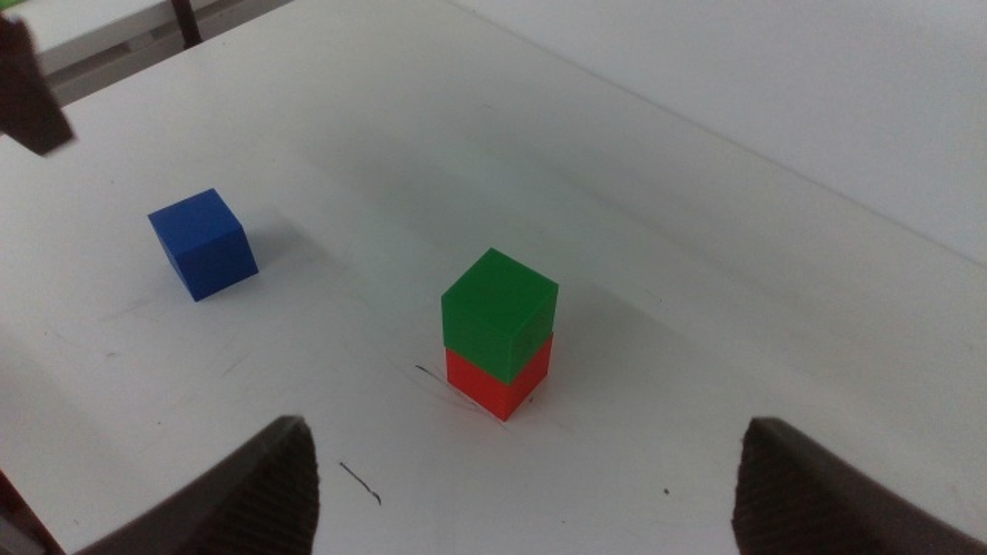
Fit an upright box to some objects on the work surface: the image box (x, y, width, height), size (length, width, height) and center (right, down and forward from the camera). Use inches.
1. blue cube: [148, 190, 110, 112]; [2.1, 1.8, 2.2]; [-8.2, -0.8, 19.9] in

